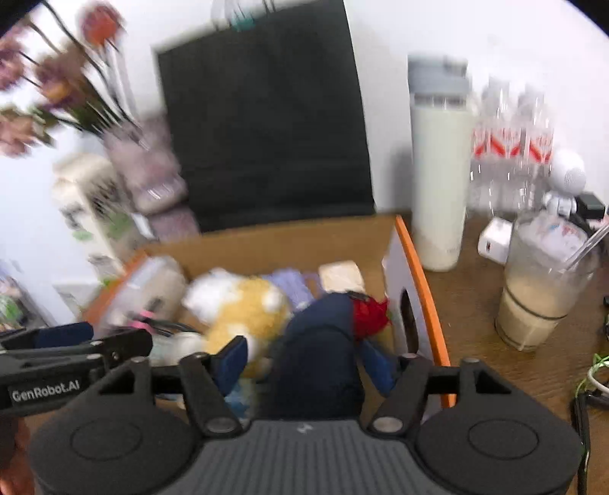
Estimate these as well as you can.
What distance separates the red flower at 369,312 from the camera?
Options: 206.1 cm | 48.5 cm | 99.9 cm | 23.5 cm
23.5 cm
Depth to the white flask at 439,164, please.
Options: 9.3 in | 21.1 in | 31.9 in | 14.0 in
9.3 in
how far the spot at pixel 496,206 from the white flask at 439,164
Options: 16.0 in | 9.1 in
9.1 in
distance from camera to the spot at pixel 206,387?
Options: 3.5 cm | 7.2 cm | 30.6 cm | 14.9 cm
7.2 cm
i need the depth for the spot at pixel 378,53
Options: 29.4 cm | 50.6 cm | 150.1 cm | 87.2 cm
29.4 cm
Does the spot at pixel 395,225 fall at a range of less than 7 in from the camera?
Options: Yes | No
No
